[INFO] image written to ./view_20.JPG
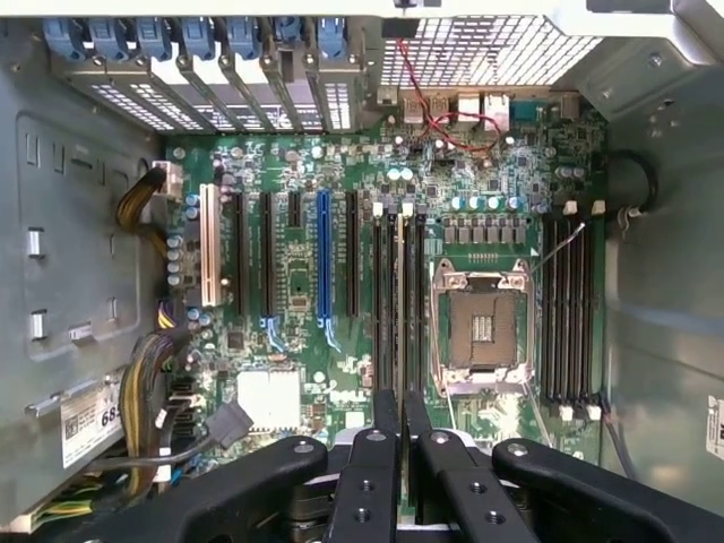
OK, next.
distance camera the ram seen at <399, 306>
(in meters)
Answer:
0.323m
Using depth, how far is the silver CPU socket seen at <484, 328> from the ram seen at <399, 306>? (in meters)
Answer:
0.065m
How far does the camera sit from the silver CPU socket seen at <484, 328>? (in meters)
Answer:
0.327m
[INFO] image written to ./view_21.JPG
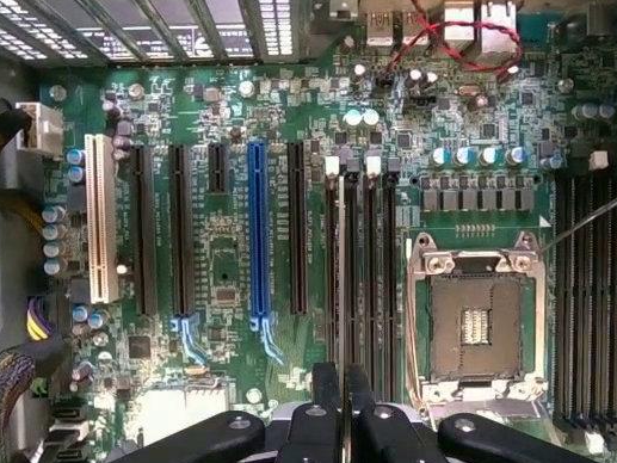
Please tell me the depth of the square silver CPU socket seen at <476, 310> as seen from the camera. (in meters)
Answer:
0.253m
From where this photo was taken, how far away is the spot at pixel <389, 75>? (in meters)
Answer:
0.231m
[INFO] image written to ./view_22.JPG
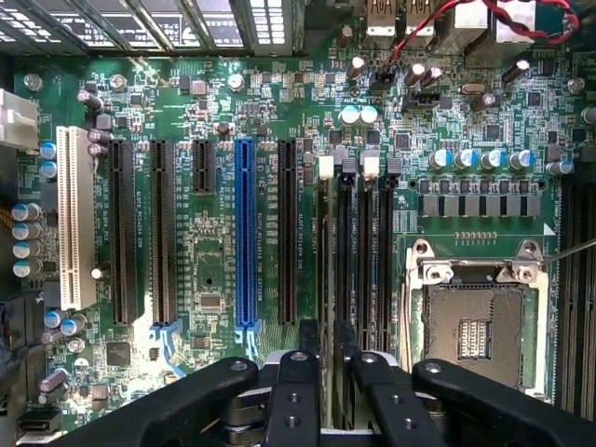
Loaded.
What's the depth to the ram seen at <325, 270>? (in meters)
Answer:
0.182m
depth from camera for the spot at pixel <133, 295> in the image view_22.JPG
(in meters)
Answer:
0.180m
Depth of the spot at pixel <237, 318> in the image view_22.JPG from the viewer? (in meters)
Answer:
0.176m
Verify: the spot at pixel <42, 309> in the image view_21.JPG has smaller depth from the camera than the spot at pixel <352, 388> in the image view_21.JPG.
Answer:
no
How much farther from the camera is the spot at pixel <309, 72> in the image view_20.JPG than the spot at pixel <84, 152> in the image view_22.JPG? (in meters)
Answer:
0.048m
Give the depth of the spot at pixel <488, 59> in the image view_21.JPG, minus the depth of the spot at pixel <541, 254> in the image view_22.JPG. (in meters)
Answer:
0.047m
